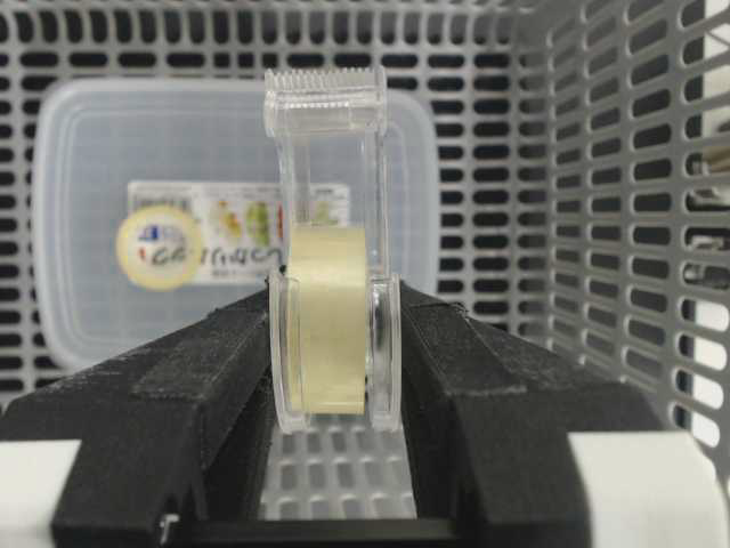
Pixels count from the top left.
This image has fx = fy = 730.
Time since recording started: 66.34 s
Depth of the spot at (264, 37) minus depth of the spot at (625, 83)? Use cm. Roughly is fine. Approx. 8 cm.
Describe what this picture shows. A black gripper holds a roll of tape in a clear dispenser above a grey plastic basket with a translucent lidded container in it.
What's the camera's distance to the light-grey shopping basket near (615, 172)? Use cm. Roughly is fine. Approx. 42 cm.
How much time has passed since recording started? 66.34 s have passed since recording started.
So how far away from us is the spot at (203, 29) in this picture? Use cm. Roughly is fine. Approx. 45 cm.
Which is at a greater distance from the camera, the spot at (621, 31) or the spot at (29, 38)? The spot at (29, 38).
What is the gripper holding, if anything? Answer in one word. Tape
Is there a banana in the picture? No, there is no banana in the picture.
